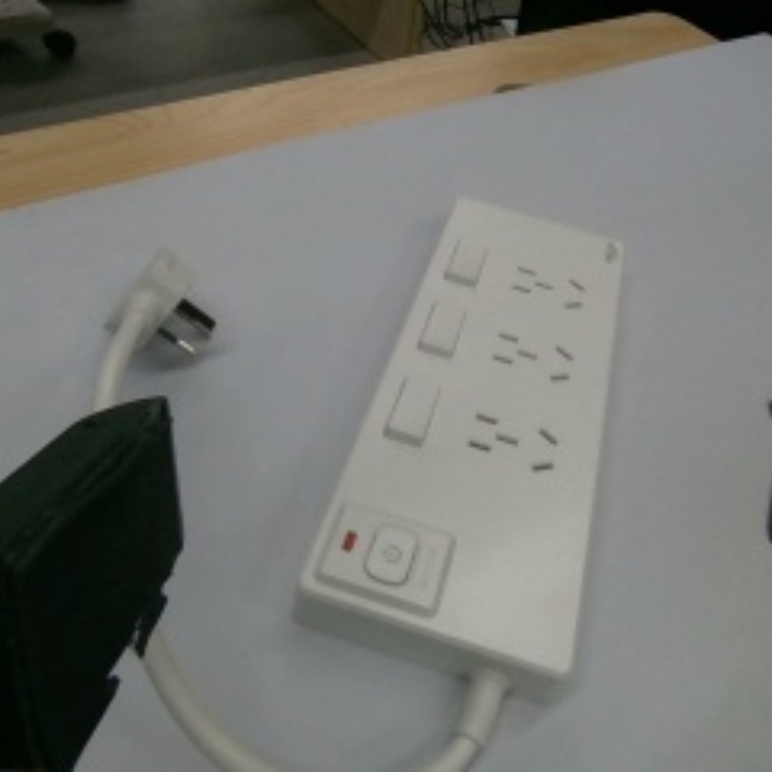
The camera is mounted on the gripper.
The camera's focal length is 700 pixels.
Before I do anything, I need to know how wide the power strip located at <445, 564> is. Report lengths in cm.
about 8 cm
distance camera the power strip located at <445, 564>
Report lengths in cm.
about 22 cm
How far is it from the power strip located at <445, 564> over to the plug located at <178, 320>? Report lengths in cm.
about 15 cm
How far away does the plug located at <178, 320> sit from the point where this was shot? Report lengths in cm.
about 28 cm
